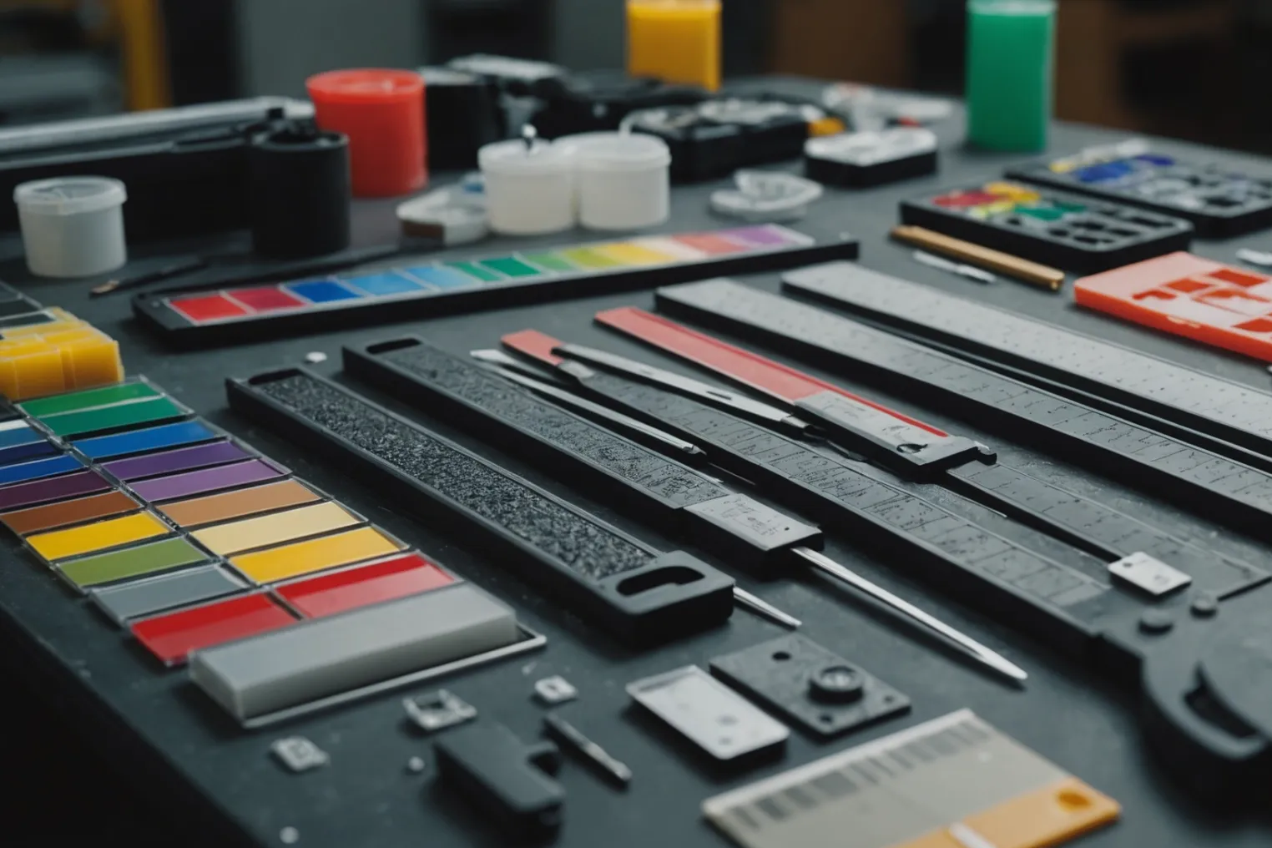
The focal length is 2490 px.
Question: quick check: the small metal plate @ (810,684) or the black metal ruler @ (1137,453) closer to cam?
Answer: small metal plate

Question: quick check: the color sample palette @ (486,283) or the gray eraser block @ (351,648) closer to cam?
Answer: gray eraser block

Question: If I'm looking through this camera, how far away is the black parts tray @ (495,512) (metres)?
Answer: 0.703

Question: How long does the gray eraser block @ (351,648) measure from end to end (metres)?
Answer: 0.082

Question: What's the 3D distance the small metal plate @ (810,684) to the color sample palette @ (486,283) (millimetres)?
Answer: 330

